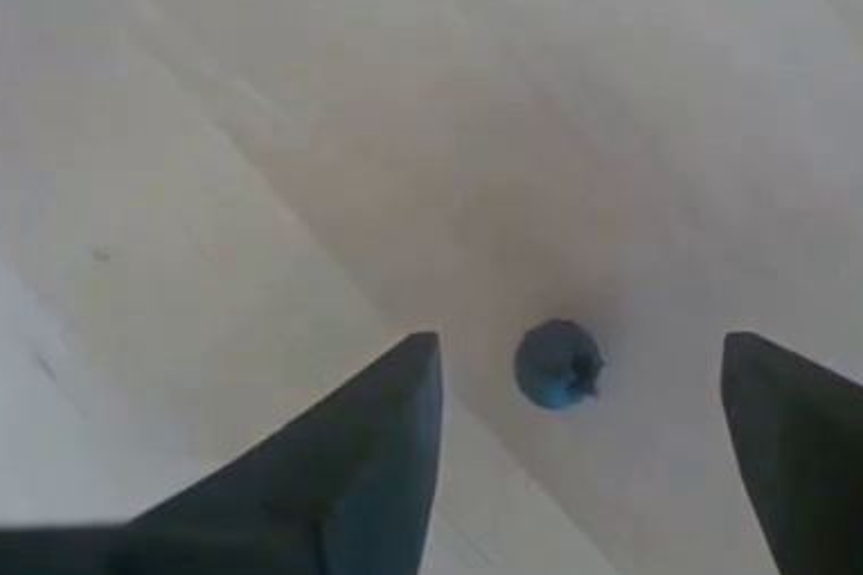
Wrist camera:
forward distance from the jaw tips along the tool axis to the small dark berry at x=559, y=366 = 15 millimetres
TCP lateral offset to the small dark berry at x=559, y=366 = left by 4 millimetres
